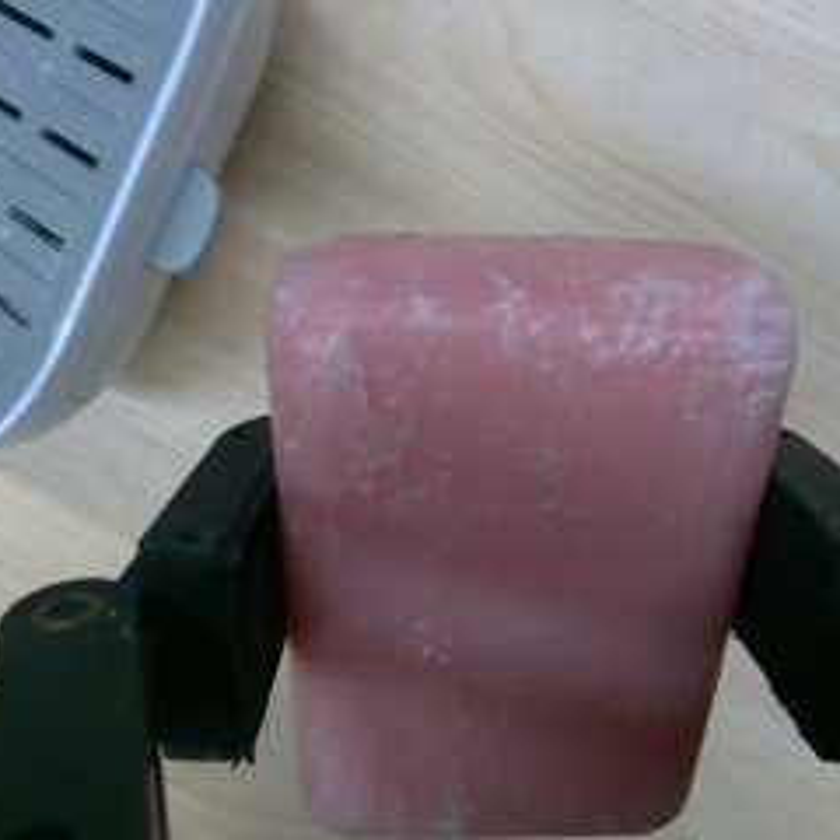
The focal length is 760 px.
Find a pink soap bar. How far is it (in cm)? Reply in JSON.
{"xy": [533, 383], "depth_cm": 7.2}
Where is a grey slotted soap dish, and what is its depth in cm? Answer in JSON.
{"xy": [19, 124], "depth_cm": 14.7}
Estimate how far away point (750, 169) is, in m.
0.16
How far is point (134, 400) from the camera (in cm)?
19.0
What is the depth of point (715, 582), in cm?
8.1
